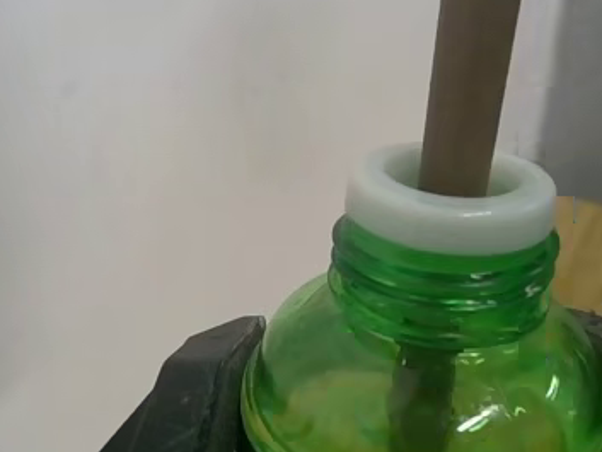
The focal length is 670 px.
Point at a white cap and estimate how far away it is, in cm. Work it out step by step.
Pixel: (512, 219)
Opposite edges: (346, 191), (553, 211)
Apparent size = √((553 − 346)² + (211 − 191)²) = 208 px
Actual size ≈ 2.1 cm
Depth = focal length × actual size / apparent size = 670 × 2.1 / 208 = 6.8 cm
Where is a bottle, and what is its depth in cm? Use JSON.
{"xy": [428, 413], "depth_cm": 6.8}
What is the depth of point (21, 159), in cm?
19.8
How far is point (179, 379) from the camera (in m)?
0.07
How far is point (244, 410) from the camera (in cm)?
7.5
